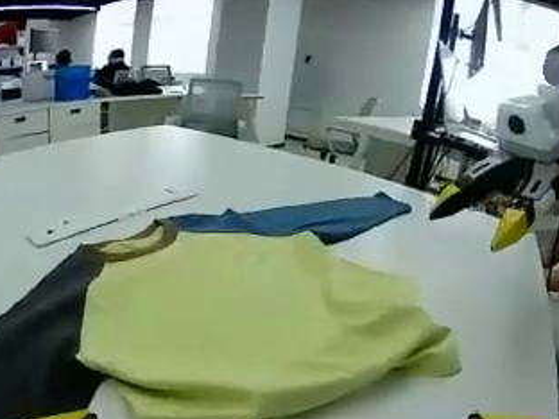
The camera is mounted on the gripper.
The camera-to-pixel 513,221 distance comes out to 31.1 cm.
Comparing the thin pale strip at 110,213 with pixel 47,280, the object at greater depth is the thin pale strip at 110,213.
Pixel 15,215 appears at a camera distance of 46.4 cm.
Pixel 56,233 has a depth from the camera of 42.6 cm.
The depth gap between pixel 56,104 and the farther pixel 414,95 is 259.4 cm.
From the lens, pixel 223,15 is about 428.9 cm away.
